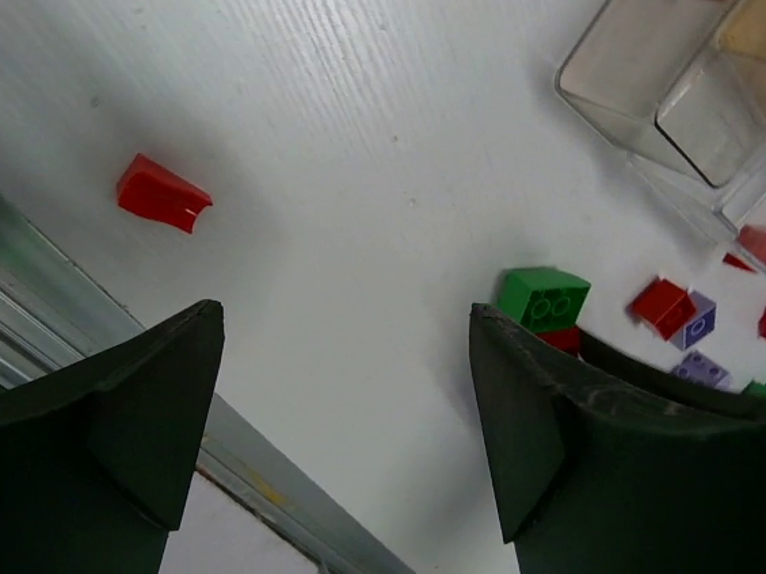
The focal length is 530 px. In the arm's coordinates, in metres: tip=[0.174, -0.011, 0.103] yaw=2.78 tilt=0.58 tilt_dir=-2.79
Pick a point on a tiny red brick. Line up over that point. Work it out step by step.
Tiny red brick: pixel (663, 306)
Going straight down, the gripper lands at: (251, 194)
Offset right in the picture ≈ 0.268 m
Offset up in the picture ≈ -0.124 m
Picture right, in the arm's axes = (cos(yaw), sin(yaw)) = (cos(2.78), sin(2.78)) = (-0.935, 0.354)
Picture up, in the arm's axes = (-sin(yaw), cos(yaw)) = (-0.354, -0.935)
Move = offset right · picture right + offset up · picture up = 0.268 · (-0.935, 0.354) + (-0.124) · (-0.354, -0.935) = (-0.207, 0.211) m
Goal = tip + move = (0.174, -0.011) + (-0.207, 0.211) = (-0.033, 0.200) m
Length of the move = √((-0.207)² + 0.211²) = 0.296 m
Already lined up (within 0.02 m)? 0.296 ≥ 0.02, so no
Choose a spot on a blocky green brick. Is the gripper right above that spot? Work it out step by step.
Blocky green brick: pixel (542, 297)
Going straight down, the gripper lands at: (251, 194)
Offset right in the picture ≈ 0.153 m
Offset up in the picture ≈ -0.082 m
Picture right, in the arm's axes = (cos(yaw), sin(yaw)) = (cos(2.78), sin(2.78)) = (-0.935, 0.354)
Picture up, in the arm's axes = (-sin(yaw), cos(yaw)) = (-0.354, -0.935)
Move = offset right · picture right + offset up · picture up = 0.153 · (-0.935, 0.354) + (-0.082) · (-0.354, -0.935) = (-0.114, 0.131) m
Goal = tip + move = (0.174, -0.011) + (-0.114, 0.131) = (0.060, 0.120) m
Length of the move = √((-0.114)² + 0.131²) = 0.174 m
Lined up (within 0.02 m)? 0.174 ≥ 0.02, so no
